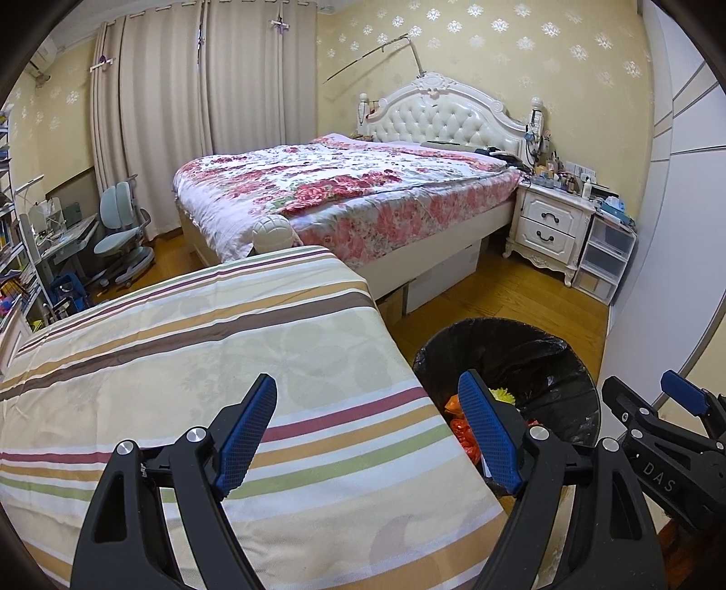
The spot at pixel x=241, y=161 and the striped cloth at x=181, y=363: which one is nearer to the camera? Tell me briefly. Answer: the striped cloth at x=181, y=363
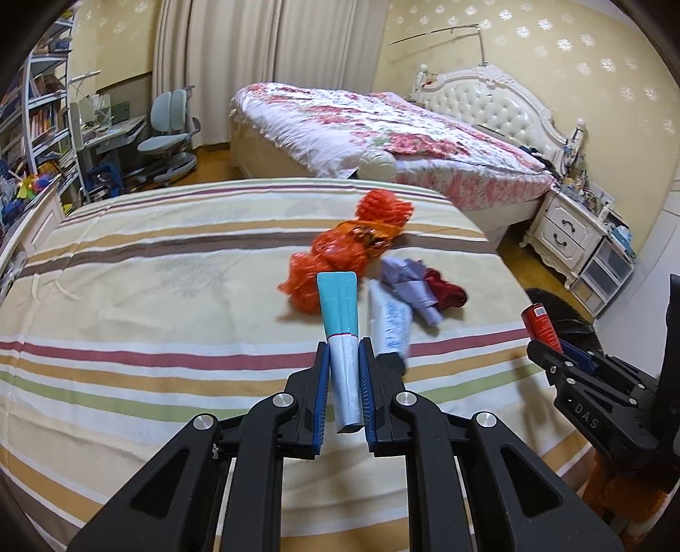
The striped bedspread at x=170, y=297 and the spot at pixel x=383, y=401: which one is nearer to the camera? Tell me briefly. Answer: the spot at pixel x=383, y=401
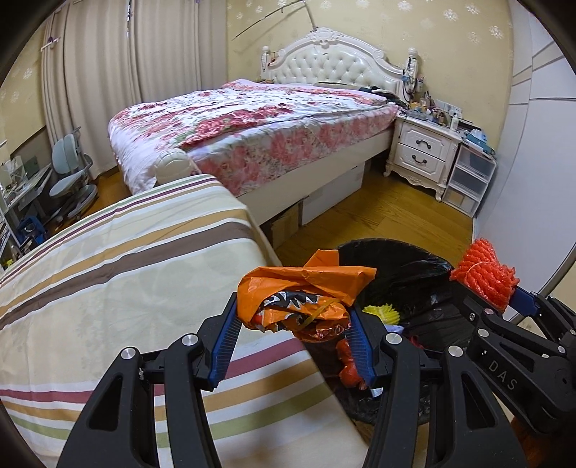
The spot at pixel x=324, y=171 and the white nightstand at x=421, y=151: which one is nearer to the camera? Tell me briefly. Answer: the spot at pixel x=324, y=171
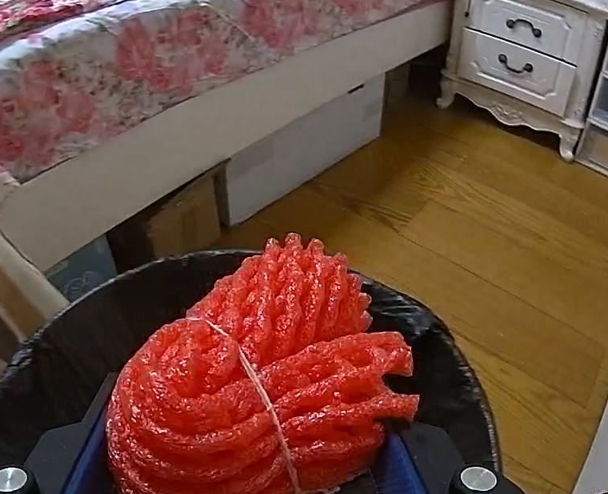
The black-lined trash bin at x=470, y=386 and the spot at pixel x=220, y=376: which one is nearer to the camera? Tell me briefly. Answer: the spot at pixel x=220, y=376
